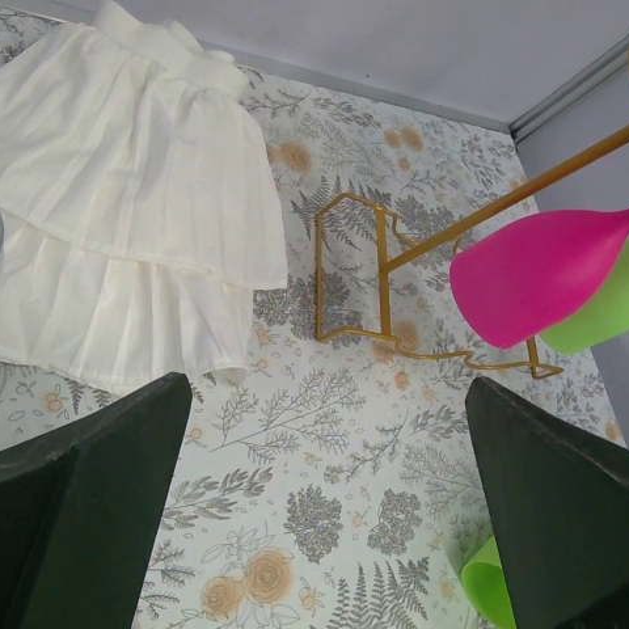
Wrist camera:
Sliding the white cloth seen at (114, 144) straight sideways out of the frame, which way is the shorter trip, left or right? Left.
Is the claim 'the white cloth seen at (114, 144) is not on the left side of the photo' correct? No.
